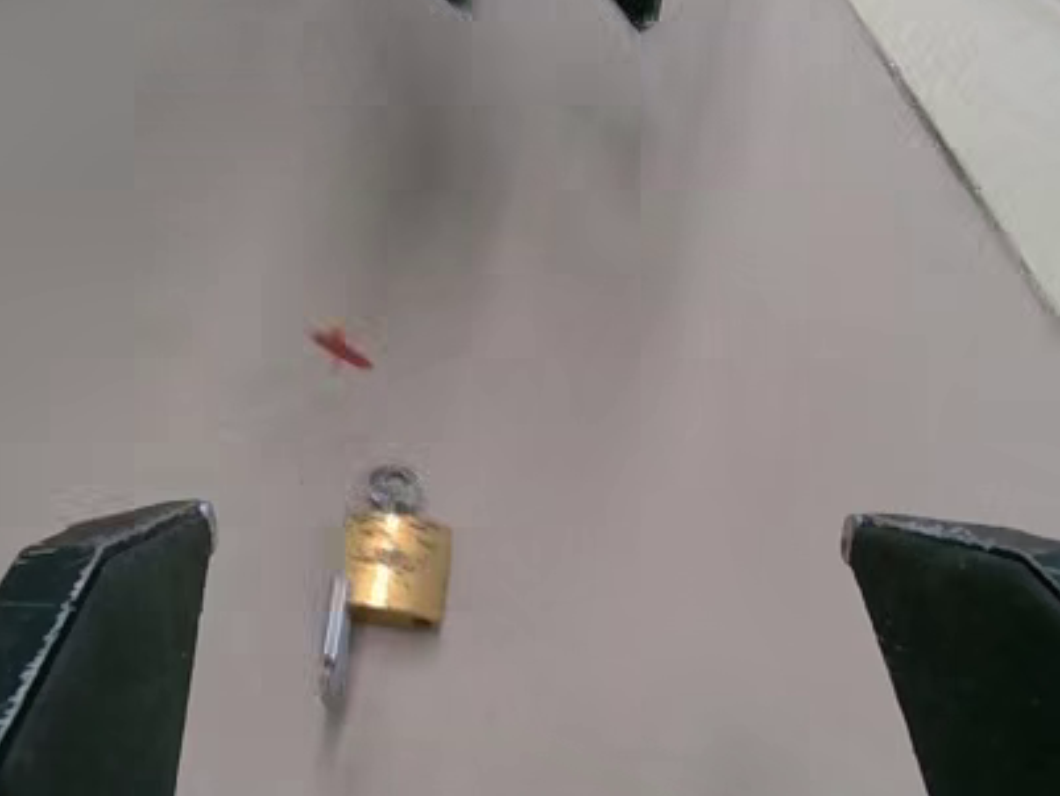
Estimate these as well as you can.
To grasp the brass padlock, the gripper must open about 2.3 cm.
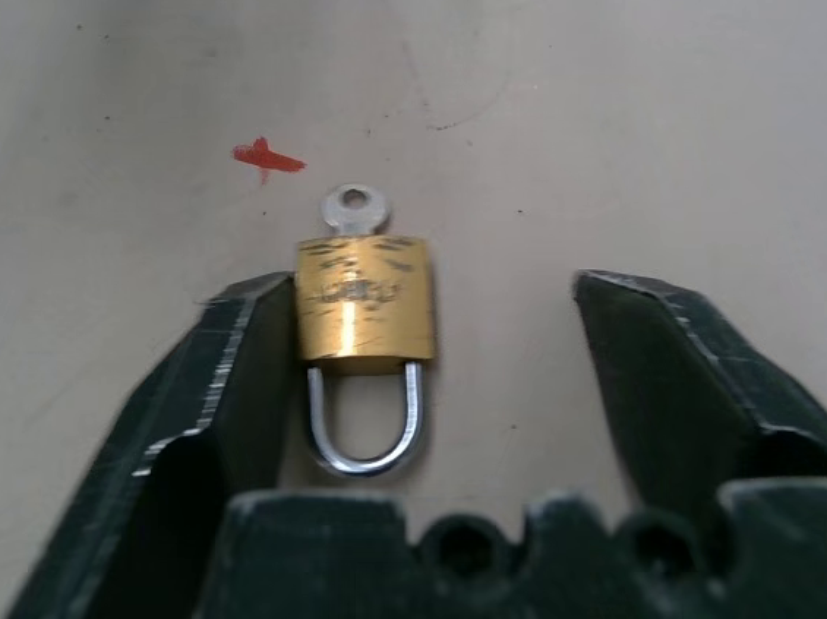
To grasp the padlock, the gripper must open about 2.3 cm.
